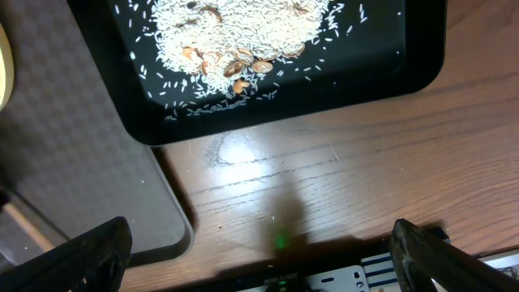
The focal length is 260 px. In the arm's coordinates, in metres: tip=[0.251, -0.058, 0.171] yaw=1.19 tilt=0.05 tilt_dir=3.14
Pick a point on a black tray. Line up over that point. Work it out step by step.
Black tray: pixel (405, 65)
Spot straight below the gripper: (261, 119)
Error right in the picture: about 0.131 m
Error up in the picture: about 0.047 m
Picture right, in the arm's axes = (cos(yaw), sin(yaw)) = (cos(1.19), sin(1.19)) = (0.372, 0.928)
Picture up, in the arm's axes = (-sin(yaw), cos(yaw)) = (-0.928, 0.372)
Move = error right * picture right + error up * picture up = 0.131 * (0.372, 0.928) + 0.047 * (-0.928, 0.372) = (0.005, 0.139) m
Target = tip + move = (0.251, -0.058) + (0.005, 0.139) = (0.256, 0.081) m
Distance to move = sqrt(0.005^2 + 0.139^2) = 0.139 m
Already lined up (within 0.02 m)? 0.139 >= 0.02, so no
